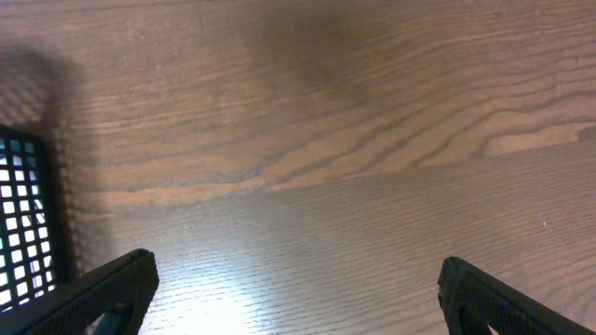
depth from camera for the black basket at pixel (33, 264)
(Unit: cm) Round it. The depth is 24 centimeters.
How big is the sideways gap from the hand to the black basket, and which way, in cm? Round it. Just about 21 centimeters to the left.
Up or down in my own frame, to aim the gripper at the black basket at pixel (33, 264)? The gripper should go down.
